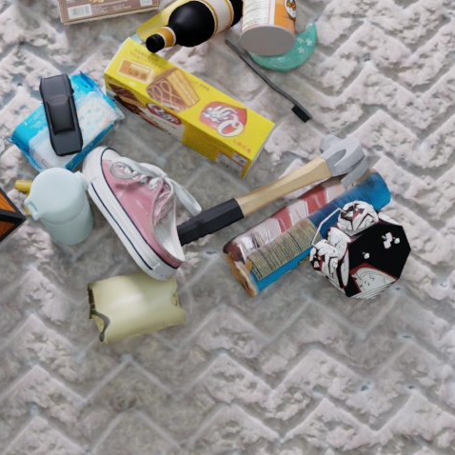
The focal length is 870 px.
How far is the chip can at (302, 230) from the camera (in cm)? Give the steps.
Opposite edges: (234, 274), (380, 175)
Real size parallel to the image plane ≈ 23.6 cm
Size in the image = √((380 - 234)² + (274 - 175)²) = 176 px
Depth = focal length · real size / size in the image = 870 · 23.6 / 176 = 116.7 cm
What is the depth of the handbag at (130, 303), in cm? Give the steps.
Opposite edges: (89, 314), (178, 294)
Real size parallel to the image plane ≈ 11.7 cm
Size in the image = √((178 - 89)² + (314 - 294)²) = 91 px
Depth = focal length · real size / size in the image = 870 · 11.7 / 91 = 111.9 cm
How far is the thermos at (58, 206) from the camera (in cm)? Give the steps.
Opposite edges: (59, 167), (59, 243)
Real size parallel to the image plane ≈ 9.6 cm
Size in the image = 243 - 167 = 76 px
Depth = focal length · real size / size in the image = 870 · 9.6 / 76 = 109.9 cm
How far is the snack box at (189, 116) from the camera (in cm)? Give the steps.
Opposite edges: (110, 61), (259, 151)
Real size parallel to the image plane ≈ 23.6 cm
Size in the image = √((259 - 110)² + (151 - 61)²) = 174 px
Depth = focal length · real size / size in the image = 870 · 23.6 / 174 = 118.0 cm
